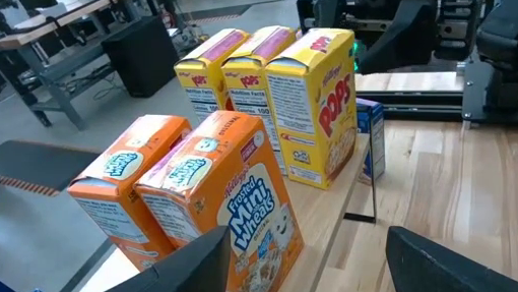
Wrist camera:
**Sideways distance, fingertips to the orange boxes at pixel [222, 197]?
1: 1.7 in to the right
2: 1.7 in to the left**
2

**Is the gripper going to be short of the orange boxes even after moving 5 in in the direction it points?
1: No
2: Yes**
1

